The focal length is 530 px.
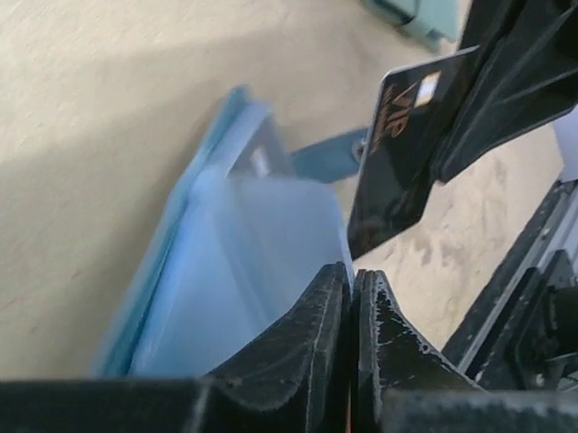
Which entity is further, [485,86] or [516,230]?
[516,230]

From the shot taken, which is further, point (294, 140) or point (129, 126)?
point (294, 140)

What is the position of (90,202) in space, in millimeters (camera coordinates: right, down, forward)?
(-64, -5, 189)

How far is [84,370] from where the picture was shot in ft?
0.583

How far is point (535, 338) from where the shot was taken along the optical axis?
16.25 inches

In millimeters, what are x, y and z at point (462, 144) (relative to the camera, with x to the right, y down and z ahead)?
(68, -28, 202)

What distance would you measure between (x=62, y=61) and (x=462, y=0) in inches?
15.74

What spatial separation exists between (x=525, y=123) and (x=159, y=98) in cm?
15.2

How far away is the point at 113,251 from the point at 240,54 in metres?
0.111

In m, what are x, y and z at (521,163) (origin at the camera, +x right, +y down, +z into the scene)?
(0.236, -0.054, 0.509)

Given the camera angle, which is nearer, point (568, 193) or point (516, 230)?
point (516, 230)

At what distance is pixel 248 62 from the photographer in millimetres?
254

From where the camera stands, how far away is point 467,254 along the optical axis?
383mm

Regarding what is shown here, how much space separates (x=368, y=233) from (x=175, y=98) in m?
0.094

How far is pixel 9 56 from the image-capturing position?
0.180 m

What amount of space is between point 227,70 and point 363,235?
10.0 centimetres

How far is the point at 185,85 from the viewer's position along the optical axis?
0.741 feet

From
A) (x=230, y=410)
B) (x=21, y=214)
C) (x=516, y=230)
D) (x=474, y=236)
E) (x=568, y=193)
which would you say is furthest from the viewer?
(x=568, y=193)

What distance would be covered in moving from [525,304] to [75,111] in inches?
15.06

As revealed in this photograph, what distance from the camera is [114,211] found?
194mm

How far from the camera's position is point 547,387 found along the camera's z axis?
400 millimetres

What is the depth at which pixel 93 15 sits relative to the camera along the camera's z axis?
20.3 cm

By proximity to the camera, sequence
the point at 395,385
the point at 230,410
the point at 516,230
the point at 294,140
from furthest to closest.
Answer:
the point at 516,230 > the point at 294,140 > the point at 395,385 > the point at 230,410
